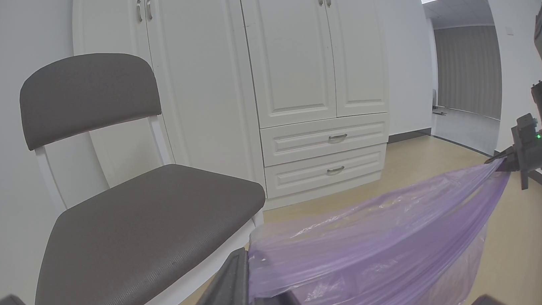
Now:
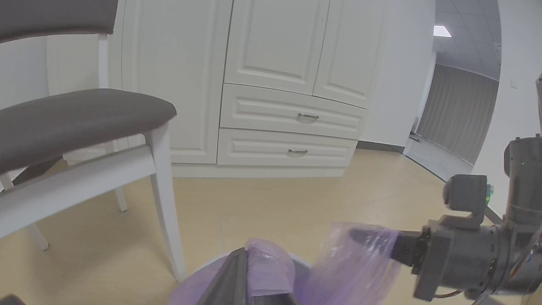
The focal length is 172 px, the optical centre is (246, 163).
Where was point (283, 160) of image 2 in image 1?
[325, 180]
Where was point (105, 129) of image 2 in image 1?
[236, 222]
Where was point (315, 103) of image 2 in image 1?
[341, 123]
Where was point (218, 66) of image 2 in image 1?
[252, 116]
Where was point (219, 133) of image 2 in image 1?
[265, 172]
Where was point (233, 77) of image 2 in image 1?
[266, 122]
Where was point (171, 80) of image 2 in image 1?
[214, 137]
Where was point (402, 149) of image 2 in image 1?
[429, 130]
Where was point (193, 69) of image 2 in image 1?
[231, 123]
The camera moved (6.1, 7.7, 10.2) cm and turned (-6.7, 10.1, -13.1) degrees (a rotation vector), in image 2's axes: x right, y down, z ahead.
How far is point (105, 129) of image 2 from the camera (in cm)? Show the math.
Match in image 1: (236, 222)
Lens distortion: too large to triangulate
Depth by eye: about 13.2 cm
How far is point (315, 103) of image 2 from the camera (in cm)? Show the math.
Match in image 1: (341, 123)
Lens distortion: too large to triangulate
Depth by eye: about 73.8 cm
